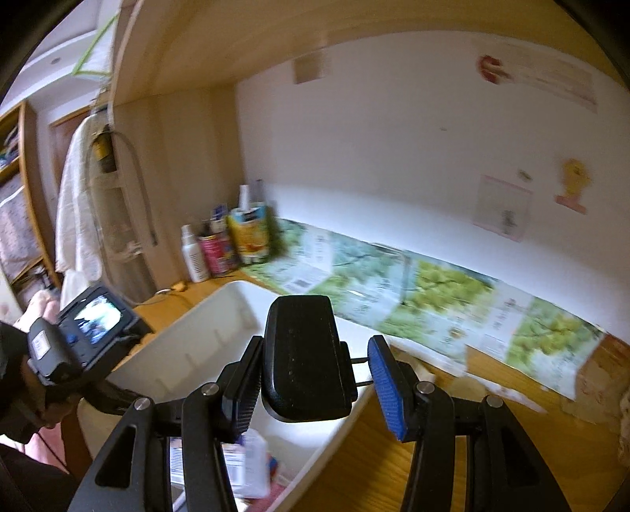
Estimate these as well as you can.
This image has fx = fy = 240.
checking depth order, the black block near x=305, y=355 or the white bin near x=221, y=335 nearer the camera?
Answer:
the black block
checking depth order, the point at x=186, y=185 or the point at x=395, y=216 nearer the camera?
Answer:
the point at x=395, y=216
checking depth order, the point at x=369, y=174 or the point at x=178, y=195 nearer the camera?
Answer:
the point at x=369, y=174
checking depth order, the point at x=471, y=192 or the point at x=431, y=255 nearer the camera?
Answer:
the point at x=471, y=192
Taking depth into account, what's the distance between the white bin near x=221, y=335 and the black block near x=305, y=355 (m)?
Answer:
about 0.285 meters
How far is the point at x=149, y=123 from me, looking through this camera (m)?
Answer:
about 0.326 meters
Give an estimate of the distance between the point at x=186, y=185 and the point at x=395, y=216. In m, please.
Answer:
about 0.430 meters
